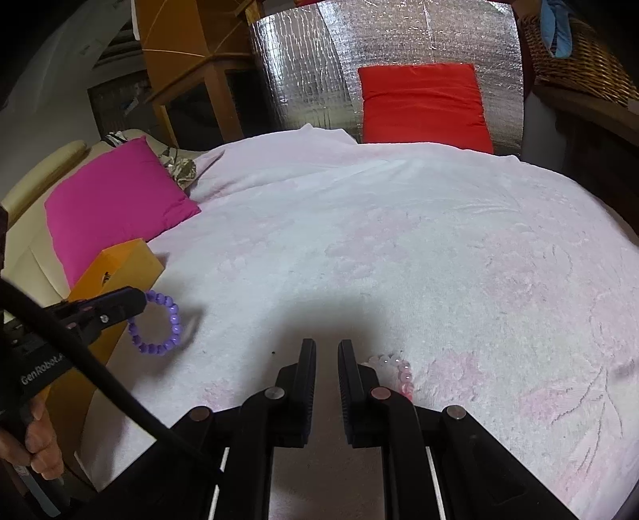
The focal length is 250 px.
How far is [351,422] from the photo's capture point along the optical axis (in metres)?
0.070

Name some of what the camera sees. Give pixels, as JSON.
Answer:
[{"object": "pale pink bead bracelet", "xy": [393, 369]}]

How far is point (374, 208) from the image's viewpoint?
0.307m

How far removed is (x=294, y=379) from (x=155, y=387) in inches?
7.19

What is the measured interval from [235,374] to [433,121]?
2.456ft

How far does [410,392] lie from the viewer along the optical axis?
0.138 meters

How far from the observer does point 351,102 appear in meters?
0.748

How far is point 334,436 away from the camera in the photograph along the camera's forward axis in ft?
0.426

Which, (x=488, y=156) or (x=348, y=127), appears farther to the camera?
(x=348, y=127)

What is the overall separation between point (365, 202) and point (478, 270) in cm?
18.4

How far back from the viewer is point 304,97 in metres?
0.775

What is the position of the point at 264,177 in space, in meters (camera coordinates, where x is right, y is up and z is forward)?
(-0.131, 0.231, 0.505)

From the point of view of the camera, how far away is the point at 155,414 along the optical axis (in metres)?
0.156

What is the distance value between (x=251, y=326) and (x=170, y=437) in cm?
16.9

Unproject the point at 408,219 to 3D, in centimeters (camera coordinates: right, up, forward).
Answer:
(10.1, 7.3, 27.3)

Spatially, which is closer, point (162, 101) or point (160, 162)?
point (160, 162)

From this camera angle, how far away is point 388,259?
23.3cm

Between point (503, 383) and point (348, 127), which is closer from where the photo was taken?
point (503, 383)
